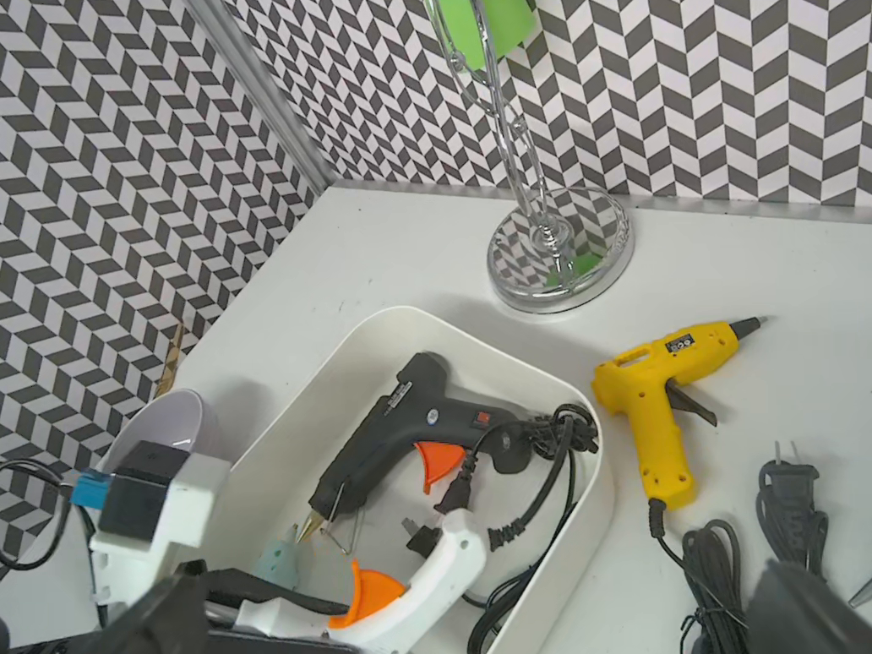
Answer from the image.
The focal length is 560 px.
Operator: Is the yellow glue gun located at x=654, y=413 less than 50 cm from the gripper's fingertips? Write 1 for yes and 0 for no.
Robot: 1
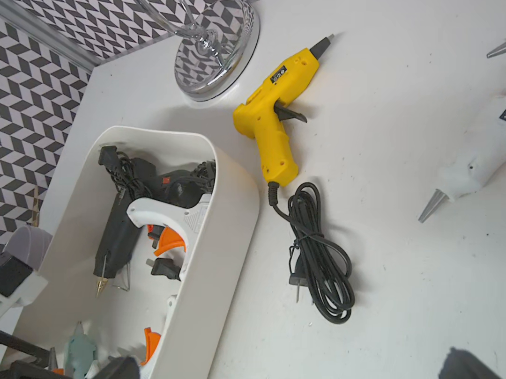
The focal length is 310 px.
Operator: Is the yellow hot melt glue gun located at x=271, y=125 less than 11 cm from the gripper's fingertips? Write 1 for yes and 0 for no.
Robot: 0
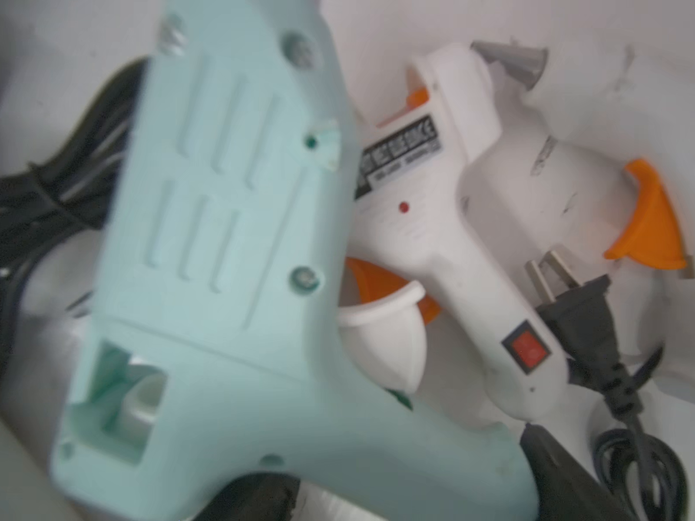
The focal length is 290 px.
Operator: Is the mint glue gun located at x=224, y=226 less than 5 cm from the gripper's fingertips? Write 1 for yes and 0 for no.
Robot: 0
